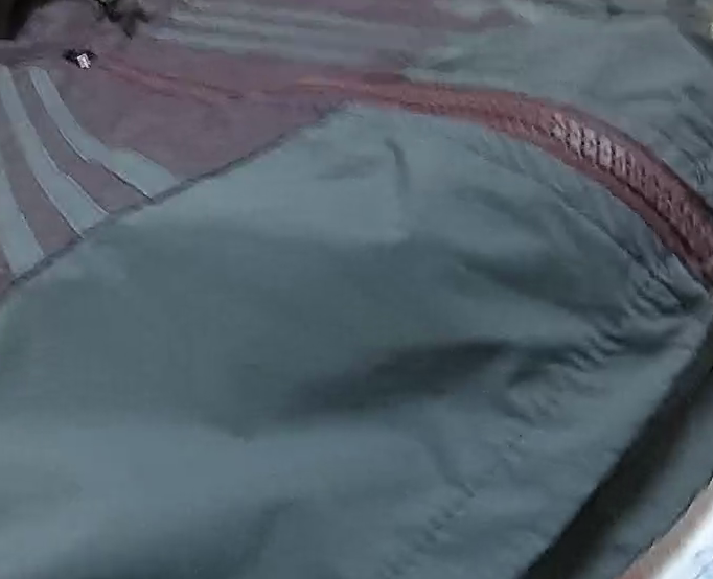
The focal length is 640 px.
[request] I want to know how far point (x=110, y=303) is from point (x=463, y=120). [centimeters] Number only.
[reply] 8.2
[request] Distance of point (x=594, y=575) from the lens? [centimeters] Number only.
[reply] 13.1
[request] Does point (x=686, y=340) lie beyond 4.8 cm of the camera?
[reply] Yes
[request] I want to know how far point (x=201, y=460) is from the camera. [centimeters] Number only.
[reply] 11.3
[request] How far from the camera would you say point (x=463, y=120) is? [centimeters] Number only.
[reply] 13.0
